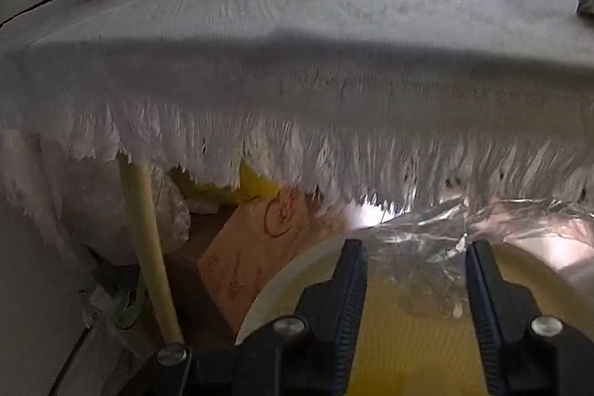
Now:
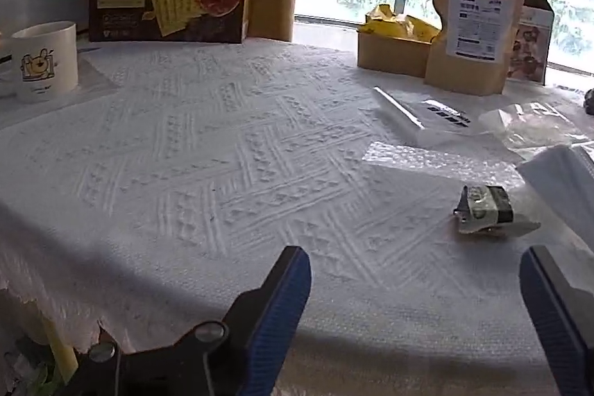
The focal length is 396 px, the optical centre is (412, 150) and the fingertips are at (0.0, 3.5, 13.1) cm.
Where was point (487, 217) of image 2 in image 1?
out of view
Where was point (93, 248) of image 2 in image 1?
[273, 32]
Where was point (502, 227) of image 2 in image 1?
out of view
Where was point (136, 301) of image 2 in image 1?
[330, 66]
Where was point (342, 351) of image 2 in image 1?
[539, 71]
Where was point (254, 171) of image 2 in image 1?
out of view
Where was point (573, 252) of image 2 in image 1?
out of view
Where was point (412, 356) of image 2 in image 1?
out of view
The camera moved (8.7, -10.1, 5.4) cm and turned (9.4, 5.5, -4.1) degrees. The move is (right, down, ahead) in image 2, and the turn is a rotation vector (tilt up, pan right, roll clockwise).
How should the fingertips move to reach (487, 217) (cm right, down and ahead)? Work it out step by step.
Match in image 1: out of view, so can't triangulate
Estimated depth ≈ 24.2 cm
Right of the camera ≈ 4.7 cm
Down from the camera ≈ 4.2 cm
From the fingertips = (right, down, depth) - fingertips = (4.7, 4.2, 24.2) - (0.0, 3.5, 13.1) = (4.7, 0.7, 11.1) cm
Between the fingers? no
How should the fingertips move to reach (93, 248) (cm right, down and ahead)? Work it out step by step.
Match in image 1: (273, 32)
Lens distortion: too large to triangulate
Estimated depth ≈ 17.4 cm
Right of the camera ≈ -19.2 cm
Down from the camera ≈ 5.9 cm
From the fingertips = (right, down, depth) - fingertips = (-19.2, 5.9, 17.4) - (0.0, 3.5, 13.1) = (-19.2, 2.4, 4.3) cm
Between the fingers? no
